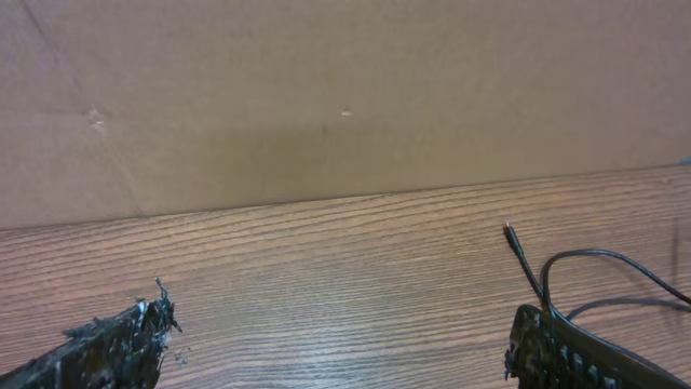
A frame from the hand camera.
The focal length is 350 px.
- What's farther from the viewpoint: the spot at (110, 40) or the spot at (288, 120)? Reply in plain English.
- I'd go with the spot at (288, 120).
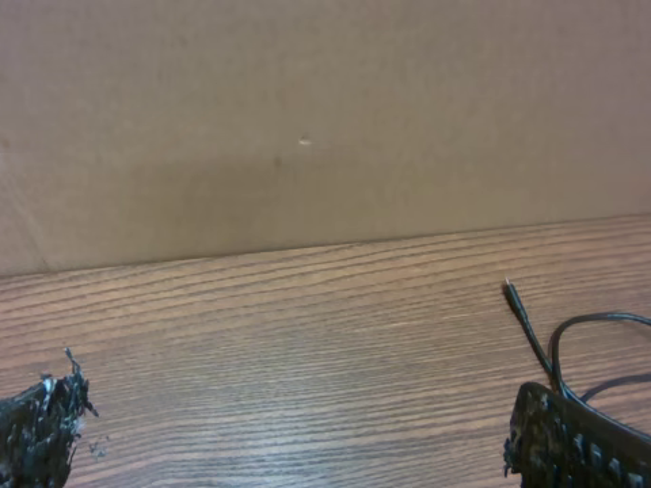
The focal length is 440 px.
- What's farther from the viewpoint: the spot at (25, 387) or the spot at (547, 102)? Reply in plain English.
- I'd go with the spot at (547, 102).
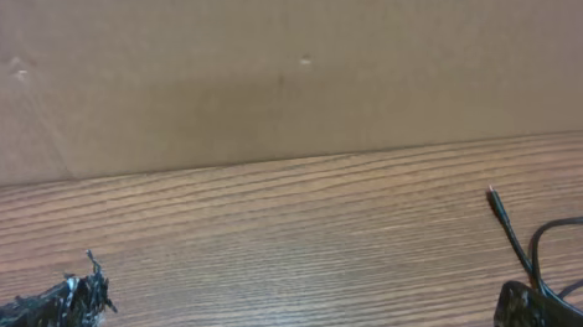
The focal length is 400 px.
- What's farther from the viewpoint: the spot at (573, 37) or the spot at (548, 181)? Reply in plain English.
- I'd go with the spot at (548, 181).
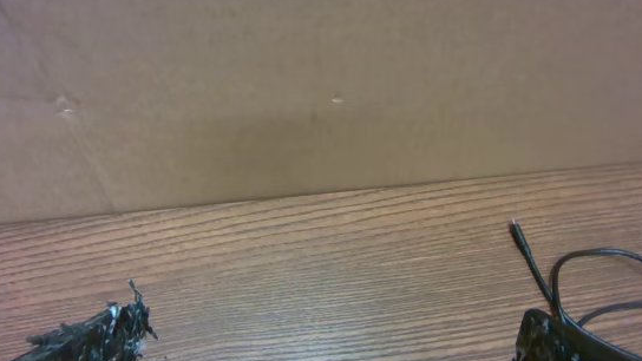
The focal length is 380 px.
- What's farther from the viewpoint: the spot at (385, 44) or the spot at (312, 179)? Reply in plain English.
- I'd go with the spot at (312, 179).
